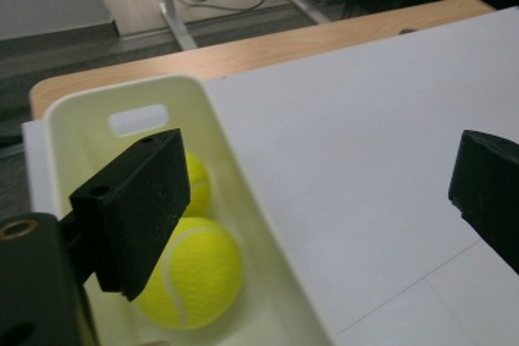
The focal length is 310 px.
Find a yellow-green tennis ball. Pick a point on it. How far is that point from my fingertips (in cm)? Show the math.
Where the fingertips would meet: pixel (313, 159), depth: about 10.8 cm
Yellow-green tennis ball: pixel (192, 289), depth: about 18.2 cm
Forward = object depth - fingertip depth = 18.2 - 10.8 = 7.4 cm
Right of the fingertips: about -6.7 cm
Down from the fingertips: about 7.2 cm
Total distance = sqrt(forward^2 + right^2 + down^2) = sqrt(7.4^2 + (-6.7)^2 + 7.2^2) = 12.3 cm
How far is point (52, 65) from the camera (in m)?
1.416
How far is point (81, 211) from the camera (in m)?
0.064
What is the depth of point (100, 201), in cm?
6.2
